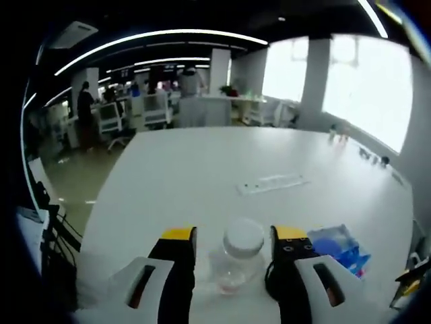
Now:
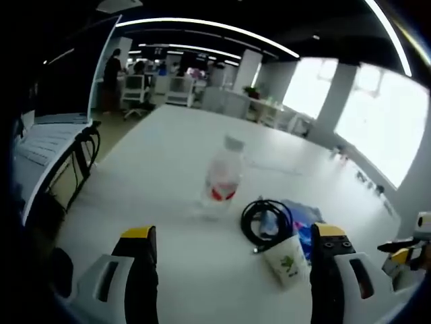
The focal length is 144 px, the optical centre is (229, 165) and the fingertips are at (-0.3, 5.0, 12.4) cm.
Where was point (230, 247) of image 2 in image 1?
[259, 315]
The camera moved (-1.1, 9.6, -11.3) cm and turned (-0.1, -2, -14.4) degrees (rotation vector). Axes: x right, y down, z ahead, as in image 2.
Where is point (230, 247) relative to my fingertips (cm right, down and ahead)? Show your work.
Same point in image 1: (259, 315)
Lens distortion: too large to triangulate
Depth ≈ 24.4 cm
Right of the camera ≈ 0.2 cm
Down from the camera ≈ 15.6 cm
Offset = (right, down, depth) - fingertips = (0.2, 15.6, 24.4) - (-0.3, 5.0, 12.4) = (0.5, 10.6, 12.0) cm
Would closing now pinch that exact spot? no
